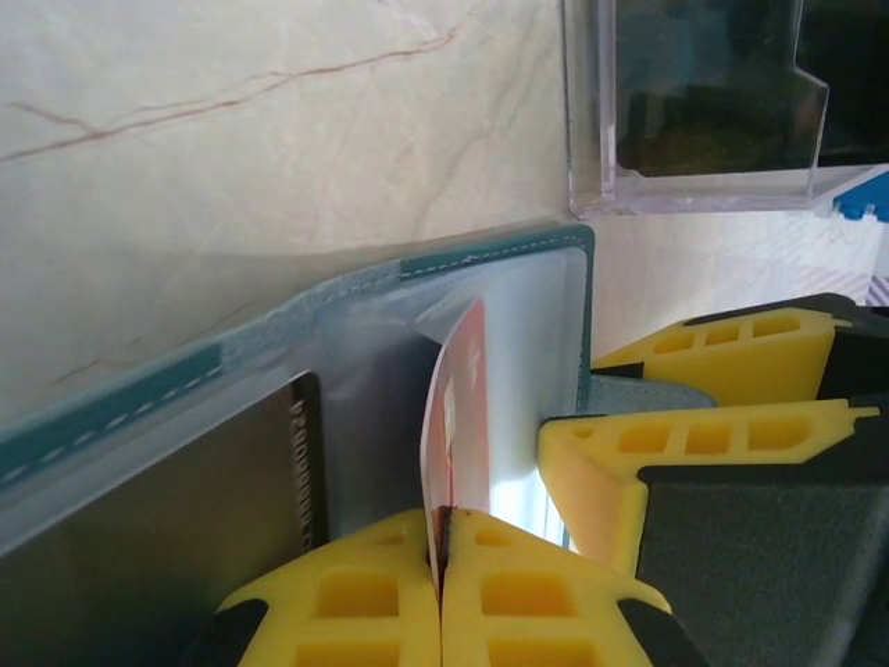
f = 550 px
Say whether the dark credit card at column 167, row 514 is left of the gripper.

yes

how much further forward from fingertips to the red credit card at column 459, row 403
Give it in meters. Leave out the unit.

0.020

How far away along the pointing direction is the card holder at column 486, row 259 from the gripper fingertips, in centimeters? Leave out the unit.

3.8

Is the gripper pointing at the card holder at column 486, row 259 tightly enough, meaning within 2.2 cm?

no

